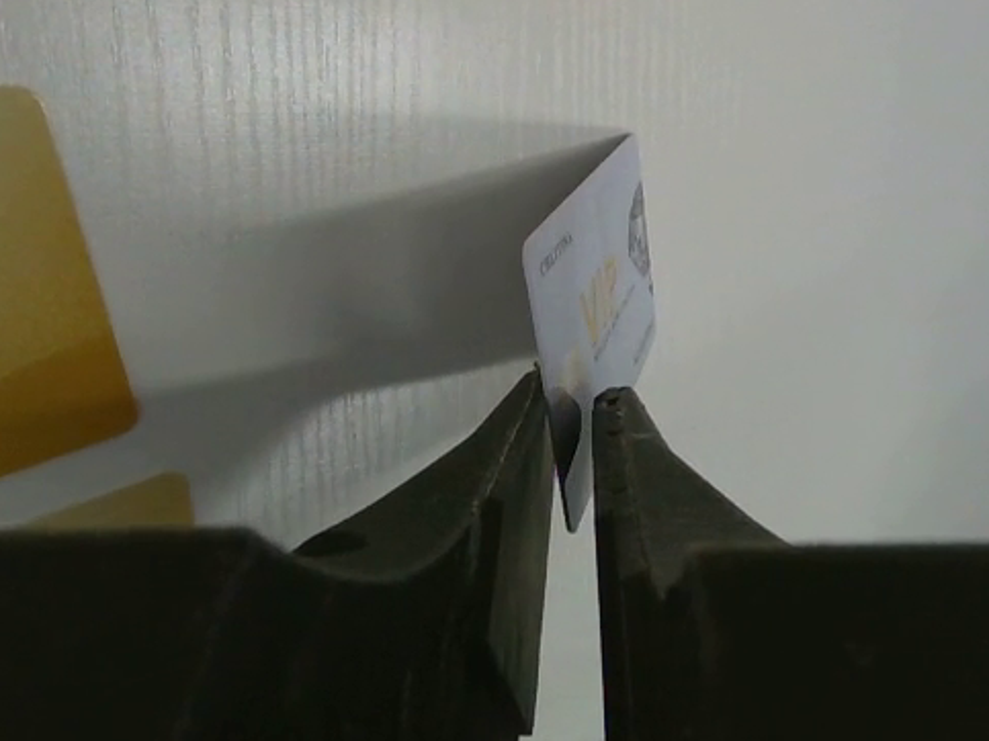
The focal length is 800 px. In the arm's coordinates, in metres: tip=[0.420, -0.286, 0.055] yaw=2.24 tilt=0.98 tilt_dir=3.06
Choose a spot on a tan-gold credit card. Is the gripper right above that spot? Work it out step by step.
Tan-gold credit card: pixel (37, 375)
Spot straight below the gripper: (575, 403)
Error right in the image ≈ -0.076 m
Error up in the image ≈ 0.015 m
Image right, in the arm's axes = (cos(yaw), sin(yaw)) = (cos(2.24), sin(2.24)) = (-0.620, 0.784)
Image up, in the arm's axes = (-sin(yaw), cos(yaw)) = (-0.784, -0.620)
Move = error right × image right + error up × image up = -0.076 × (-0.620, 0.784) + 0.015 × (-0.784, -0.620) = (0.035, -0.069) m
Goal = tip + move = (0.420, -0.286) + (0.035, -0.069) = (0.455, -0.355) m
Length of the move = √(0.035² + (-0.069)²) = 0.077 m
Lined up (within 0.02 m)? 0.077 ≥ 0.02, so no
